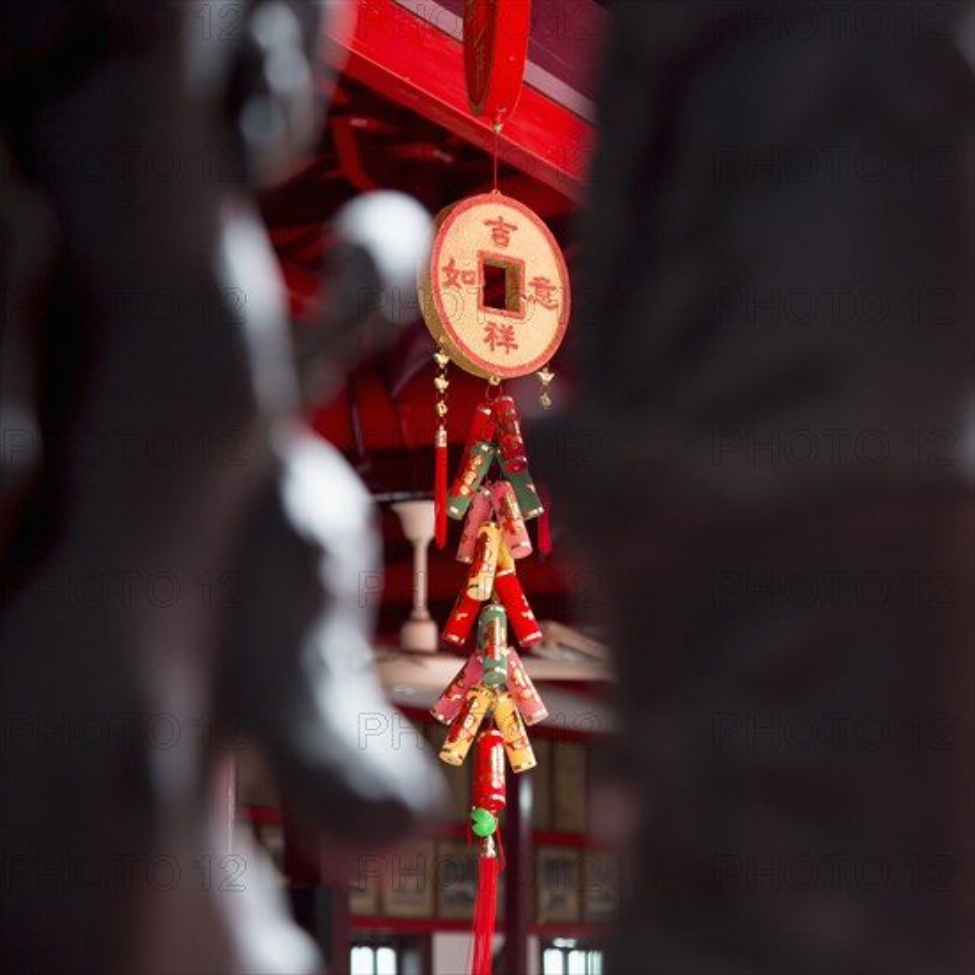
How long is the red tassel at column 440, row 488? 0.12 metres
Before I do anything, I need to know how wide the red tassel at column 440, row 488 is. 0.01 metres
